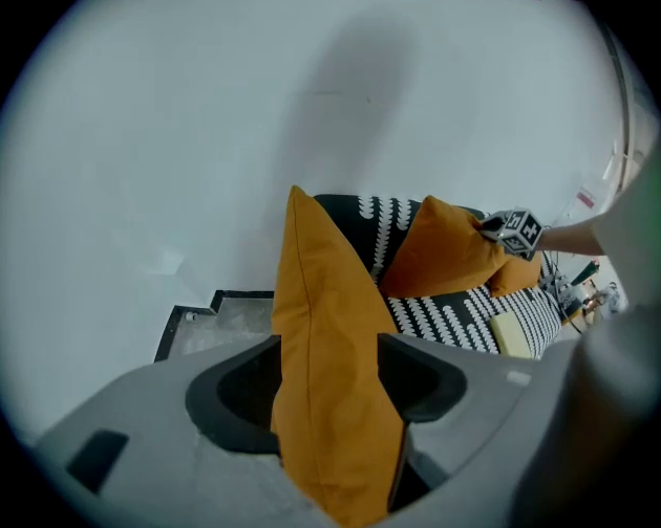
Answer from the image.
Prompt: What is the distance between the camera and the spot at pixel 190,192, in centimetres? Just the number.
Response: 38

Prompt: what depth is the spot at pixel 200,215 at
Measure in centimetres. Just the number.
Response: 44

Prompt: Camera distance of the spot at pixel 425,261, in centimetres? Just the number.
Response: 42

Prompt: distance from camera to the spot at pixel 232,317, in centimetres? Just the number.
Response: 82

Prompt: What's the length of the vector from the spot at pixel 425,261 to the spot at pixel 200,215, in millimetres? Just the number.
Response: 743

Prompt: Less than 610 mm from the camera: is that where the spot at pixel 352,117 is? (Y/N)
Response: Y

